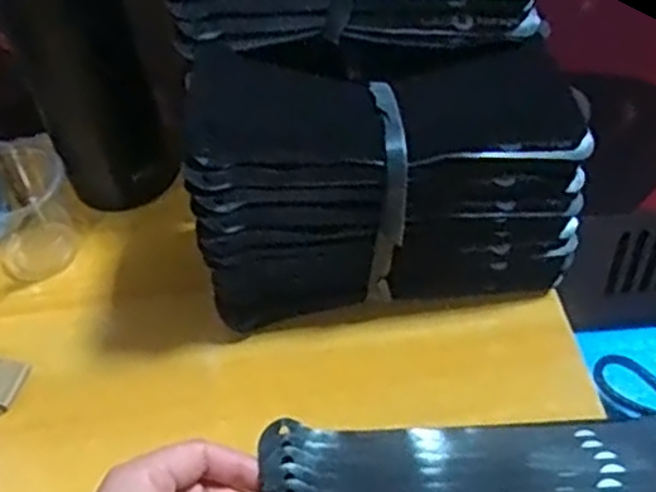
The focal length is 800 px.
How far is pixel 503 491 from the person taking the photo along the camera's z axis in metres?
0.367

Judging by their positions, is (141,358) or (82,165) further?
(82,165)

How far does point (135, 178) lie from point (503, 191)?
25.2 cm

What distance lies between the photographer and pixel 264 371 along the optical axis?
17.76 inches

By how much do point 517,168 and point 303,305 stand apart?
14.3 centimetres

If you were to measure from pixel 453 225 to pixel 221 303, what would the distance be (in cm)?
13.8

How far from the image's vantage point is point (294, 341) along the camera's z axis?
46.2 centimetres

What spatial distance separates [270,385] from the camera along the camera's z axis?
1.460 ft

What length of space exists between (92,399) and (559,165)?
0.286 meters

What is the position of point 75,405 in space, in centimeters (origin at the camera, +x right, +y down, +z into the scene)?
(-13.9, 8.8, 44.2)

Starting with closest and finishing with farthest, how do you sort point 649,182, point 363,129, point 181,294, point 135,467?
1. point 135,467
2. point 363,129
3. point 181,294
4. point 649,182

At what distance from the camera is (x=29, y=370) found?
1.498 feet

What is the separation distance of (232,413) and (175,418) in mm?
31

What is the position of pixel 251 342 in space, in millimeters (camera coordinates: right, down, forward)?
(-44, 56, 464)

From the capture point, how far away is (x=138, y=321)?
18.92 inches

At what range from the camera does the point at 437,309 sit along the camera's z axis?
465 mm

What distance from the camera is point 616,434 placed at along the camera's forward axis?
15.02 inches

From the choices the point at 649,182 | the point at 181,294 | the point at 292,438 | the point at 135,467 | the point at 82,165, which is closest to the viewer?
the point at 135,467

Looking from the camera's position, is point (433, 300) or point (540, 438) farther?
point (433, 300)

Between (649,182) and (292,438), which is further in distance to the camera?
(649,182)

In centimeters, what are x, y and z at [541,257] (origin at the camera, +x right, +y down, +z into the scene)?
(12.7, 0.7, 46.7)

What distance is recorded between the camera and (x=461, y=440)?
387mm

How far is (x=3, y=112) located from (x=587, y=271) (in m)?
0.681
